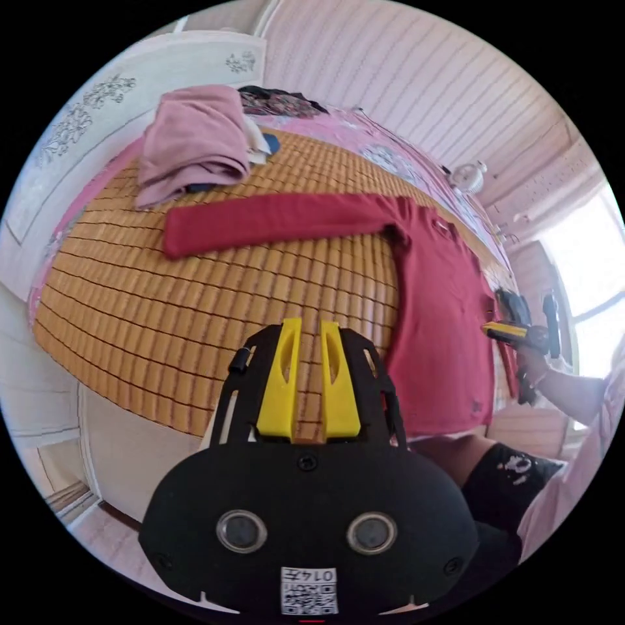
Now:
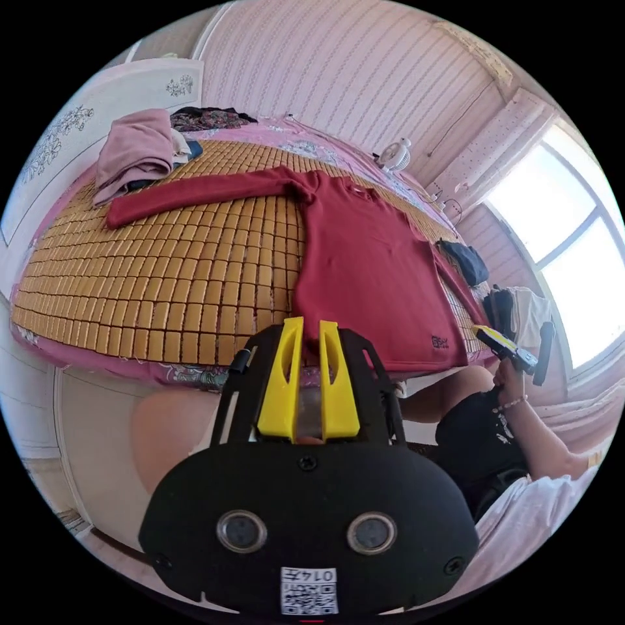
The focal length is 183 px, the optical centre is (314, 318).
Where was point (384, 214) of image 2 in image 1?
[461, 260]
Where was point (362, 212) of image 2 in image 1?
[445, 260]
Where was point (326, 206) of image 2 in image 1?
[418, 252]
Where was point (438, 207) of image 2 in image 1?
[499, 239]
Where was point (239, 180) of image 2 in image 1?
[333, 205]
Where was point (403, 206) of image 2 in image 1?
[472, 242]
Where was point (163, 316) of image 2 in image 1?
hidden
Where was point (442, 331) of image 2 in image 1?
[482, 395]
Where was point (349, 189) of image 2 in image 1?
[434, 224]
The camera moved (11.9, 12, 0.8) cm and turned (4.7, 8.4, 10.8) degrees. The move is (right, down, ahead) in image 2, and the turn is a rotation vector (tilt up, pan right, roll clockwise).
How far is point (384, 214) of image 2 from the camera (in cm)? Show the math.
Same point in image 1: (461, 260)
Lens distortion: too large to triangulate
Estimated depth: about 51.3 cm
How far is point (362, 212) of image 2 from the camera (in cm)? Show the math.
Same point in image 1: (445, 260)
Lens distortion: too large to triangulate
Estimated depth: about 45.8 cm
